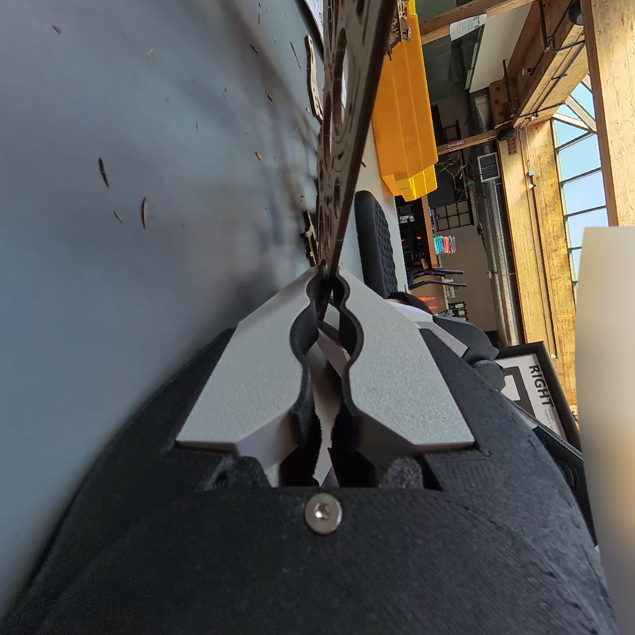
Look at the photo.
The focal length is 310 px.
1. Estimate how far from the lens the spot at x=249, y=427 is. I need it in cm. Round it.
7 cm
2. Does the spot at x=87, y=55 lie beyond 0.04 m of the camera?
yes
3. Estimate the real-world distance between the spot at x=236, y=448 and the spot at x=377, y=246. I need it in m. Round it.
0.28 m
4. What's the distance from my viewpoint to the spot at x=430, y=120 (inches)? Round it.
20 in
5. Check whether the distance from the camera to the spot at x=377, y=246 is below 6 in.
no
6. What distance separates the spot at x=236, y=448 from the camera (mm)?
67 mm
